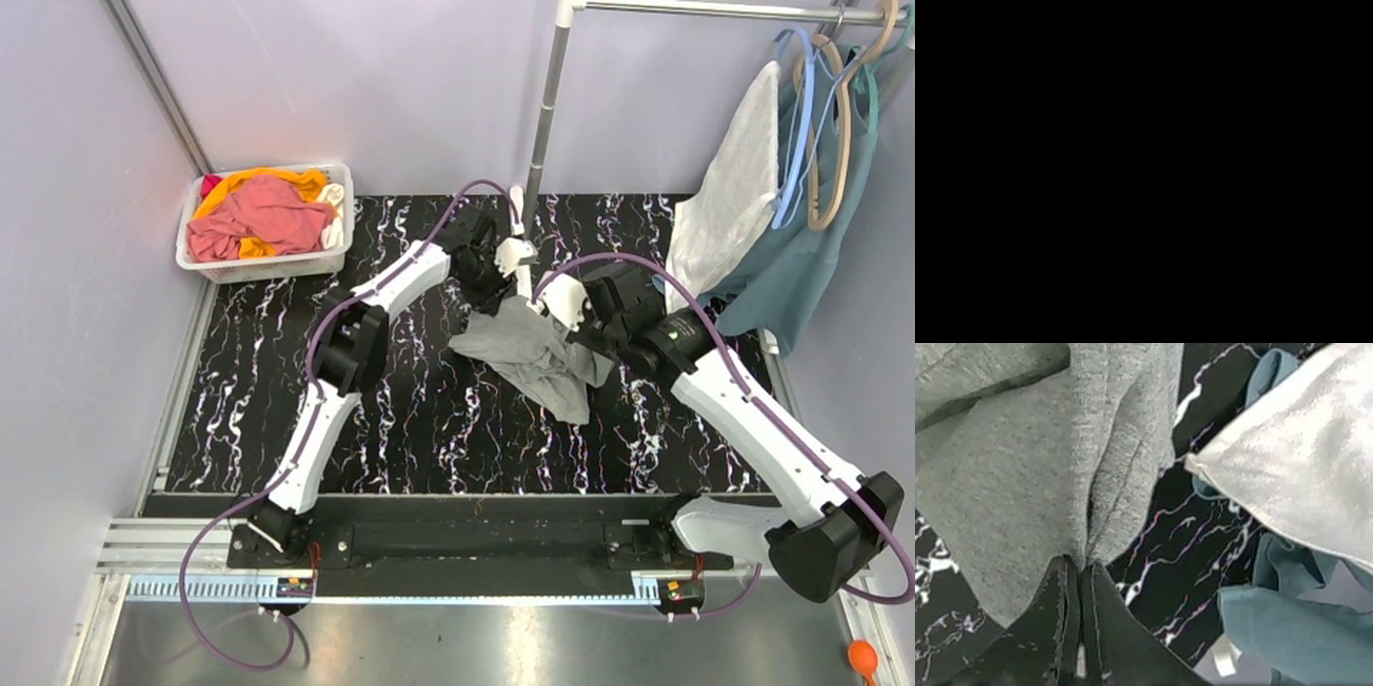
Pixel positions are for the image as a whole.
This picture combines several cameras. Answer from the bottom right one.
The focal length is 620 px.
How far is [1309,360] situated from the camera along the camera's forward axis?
493mm

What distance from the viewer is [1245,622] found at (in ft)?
1.397

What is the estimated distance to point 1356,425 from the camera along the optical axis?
1.502 ft

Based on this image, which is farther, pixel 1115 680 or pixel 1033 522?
pixel 1033 522

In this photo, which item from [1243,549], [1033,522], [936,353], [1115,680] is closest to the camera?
[1115,680]

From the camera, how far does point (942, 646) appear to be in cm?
37.5

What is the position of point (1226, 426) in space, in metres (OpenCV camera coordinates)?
(0.060, -0.065, 0.457)

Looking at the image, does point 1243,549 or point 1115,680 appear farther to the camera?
point 1243,549

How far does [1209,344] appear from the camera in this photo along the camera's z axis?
43.2 cm

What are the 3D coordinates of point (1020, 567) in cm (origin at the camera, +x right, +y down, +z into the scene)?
(-3.1, 1.3, 15.4)

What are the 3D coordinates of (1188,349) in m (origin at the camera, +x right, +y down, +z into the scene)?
(0.030, -0.113, 0.423)

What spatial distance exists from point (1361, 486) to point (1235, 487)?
8.1 centimetres

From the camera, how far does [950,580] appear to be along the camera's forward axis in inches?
14.32

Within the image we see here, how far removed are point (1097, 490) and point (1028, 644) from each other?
6.4 cm

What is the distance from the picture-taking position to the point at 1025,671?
3.17 inches

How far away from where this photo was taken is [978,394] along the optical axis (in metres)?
0.190

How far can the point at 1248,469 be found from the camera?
17.17 inches

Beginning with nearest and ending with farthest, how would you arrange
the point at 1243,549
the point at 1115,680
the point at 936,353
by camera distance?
the point at 1115,680
the point at 936,353
the point at 1243,549

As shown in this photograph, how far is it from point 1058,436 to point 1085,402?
0.011 m

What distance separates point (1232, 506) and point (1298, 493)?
0.087 meters

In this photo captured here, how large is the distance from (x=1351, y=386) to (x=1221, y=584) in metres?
0.190

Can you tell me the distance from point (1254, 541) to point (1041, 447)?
40.2cm
